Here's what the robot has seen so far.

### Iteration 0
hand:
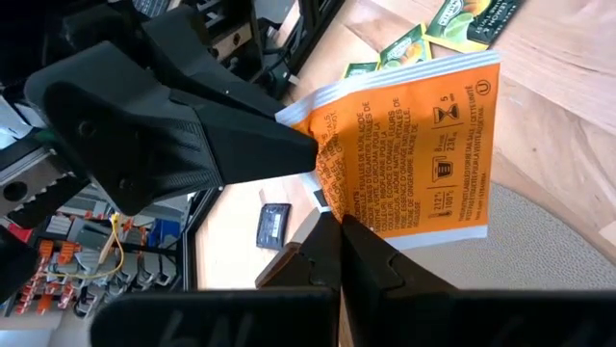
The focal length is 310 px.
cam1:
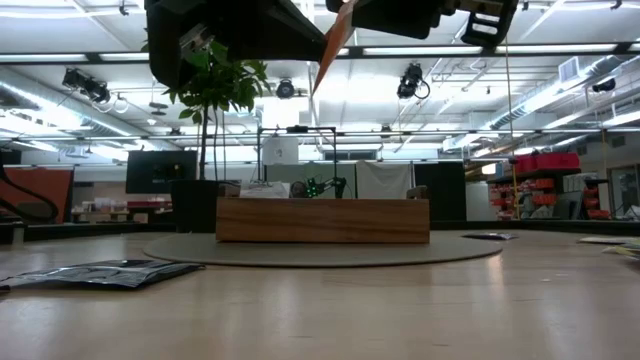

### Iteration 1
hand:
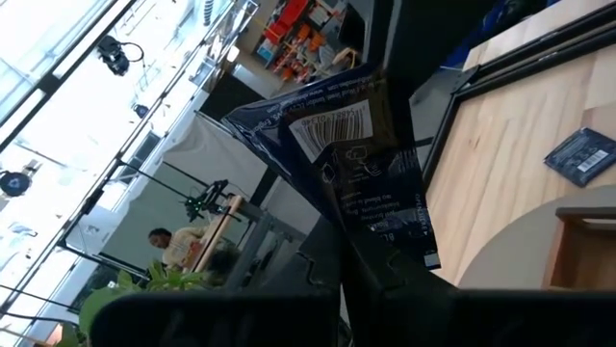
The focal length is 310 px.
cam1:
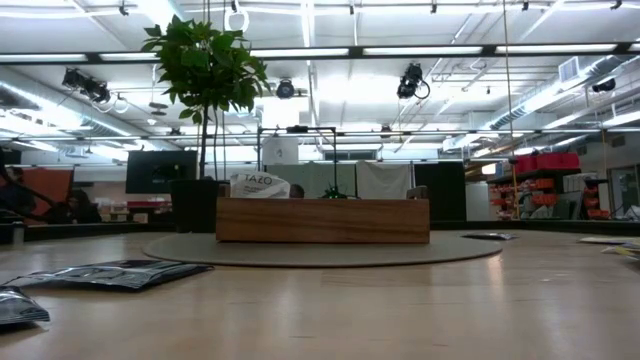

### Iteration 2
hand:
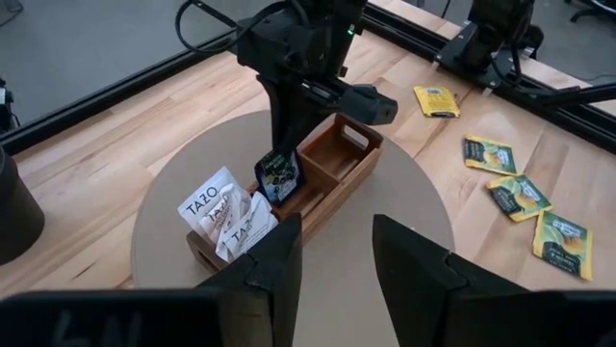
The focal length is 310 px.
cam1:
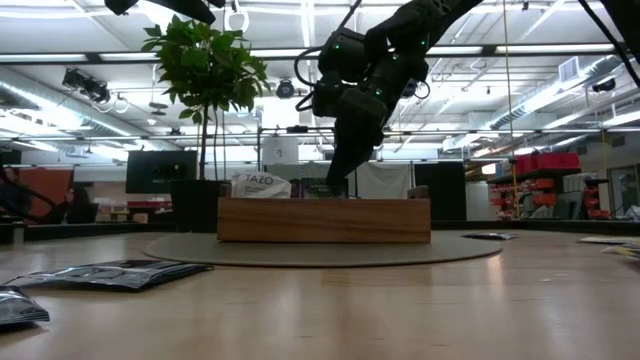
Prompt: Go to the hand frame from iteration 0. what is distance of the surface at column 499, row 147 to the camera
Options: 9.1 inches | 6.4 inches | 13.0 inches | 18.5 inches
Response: 9.1 inches

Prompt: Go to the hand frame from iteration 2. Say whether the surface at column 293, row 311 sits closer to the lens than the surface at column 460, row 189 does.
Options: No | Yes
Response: Yes

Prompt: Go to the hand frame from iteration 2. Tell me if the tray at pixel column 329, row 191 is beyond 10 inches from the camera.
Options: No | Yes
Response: Yes

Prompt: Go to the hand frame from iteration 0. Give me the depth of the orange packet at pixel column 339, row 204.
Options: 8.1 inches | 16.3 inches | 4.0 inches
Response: 4.0 inches

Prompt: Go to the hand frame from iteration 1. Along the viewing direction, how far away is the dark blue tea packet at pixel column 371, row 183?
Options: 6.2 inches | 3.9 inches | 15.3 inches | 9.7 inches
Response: 3.9 inches

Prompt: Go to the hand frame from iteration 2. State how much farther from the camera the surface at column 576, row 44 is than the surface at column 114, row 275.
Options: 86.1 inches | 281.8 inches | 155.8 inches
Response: 86.1 inches

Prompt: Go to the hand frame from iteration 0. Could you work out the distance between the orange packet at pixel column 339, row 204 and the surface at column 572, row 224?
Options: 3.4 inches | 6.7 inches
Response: 6.7 inches

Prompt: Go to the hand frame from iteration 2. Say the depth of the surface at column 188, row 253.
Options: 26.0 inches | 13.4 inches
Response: 13.4 inches

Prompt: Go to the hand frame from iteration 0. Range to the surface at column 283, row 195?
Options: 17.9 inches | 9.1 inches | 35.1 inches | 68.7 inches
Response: 17.9 inches

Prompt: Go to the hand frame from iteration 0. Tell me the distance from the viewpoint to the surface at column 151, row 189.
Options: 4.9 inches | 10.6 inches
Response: 4.9 inches

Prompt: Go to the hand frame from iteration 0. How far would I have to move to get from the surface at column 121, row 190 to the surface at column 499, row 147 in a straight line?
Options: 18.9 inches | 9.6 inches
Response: 9.6 inches

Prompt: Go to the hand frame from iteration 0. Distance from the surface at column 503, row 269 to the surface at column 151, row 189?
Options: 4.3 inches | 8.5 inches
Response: 8.5 inches

